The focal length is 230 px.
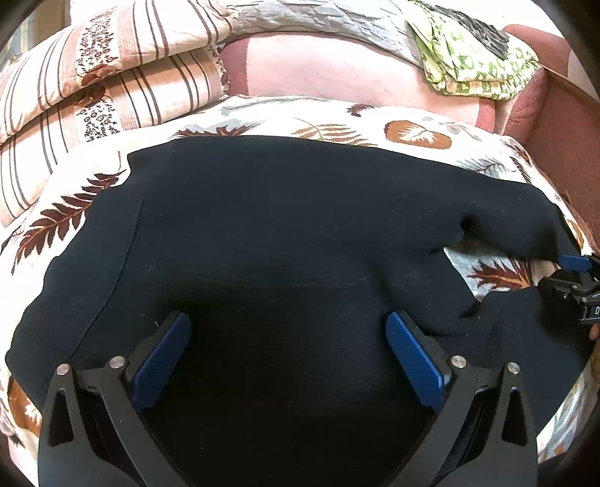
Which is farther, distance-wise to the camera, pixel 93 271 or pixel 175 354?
pixel 93 271

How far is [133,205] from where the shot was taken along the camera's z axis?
140 mm

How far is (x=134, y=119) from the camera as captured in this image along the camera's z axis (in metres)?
0.259

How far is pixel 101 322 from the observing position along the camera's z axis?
0.314 ft

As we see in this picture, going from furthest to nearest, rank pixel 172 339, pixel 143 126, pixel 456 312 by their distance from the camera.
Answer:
1. pixel 143 126
2. pixel 456 312
3. pixel 172 339

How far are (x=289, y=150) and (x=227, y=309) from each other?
11.9 cm

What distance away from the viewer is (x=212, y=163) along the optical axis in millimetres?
154

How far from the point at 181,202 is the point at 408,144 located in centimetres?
28.7

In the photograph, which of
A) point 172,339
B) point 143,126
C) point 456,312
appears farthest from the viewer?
point 143,126

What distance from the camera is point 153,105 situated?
0.272 m

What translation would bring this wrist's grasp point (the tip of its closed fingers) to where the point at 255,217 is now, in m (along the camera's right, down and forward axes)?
(-0.019, -0.051, 0.003)

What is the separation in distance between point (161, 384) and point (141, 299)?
56 mm

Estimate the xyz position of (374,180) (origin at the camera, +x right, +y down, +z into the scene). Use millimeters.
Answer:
(58, -43, 143)

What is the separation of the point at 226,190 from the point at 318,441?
0.487 feet

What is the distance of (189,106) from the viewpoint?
328mm

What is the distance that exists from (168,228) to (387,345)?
0.142 meters

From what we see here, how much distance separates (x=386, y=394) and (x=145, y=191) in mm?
196

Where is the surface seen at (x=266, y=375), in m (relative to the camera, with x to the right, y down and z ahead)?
(-0.009, 0.058, 0.090)

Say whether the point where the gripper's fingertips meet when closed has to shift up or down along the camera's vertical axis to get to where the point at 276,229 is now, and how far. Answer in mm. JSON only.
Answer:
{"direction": "up", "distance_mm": 43}

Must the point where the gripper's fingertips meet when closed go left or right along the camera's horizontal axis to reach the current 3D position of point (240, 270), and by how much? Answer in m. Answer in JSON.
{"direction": "left", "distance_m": 0.025}

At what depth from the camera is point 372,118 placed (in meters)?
0.324

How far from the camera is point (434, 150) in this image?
0.855 ft

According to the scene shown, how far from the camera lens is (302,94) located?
0.463 m

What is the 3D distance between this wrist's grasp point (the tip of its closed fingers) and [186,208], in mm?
88

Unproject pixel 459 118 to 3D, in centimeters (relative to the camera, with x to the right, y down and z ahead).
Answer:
(44.9, -33.0, 40.9)

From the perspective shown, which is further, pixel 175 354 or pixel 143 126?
pixel 143 126

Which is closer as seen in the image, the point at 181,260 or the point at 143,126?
the point at 181,260
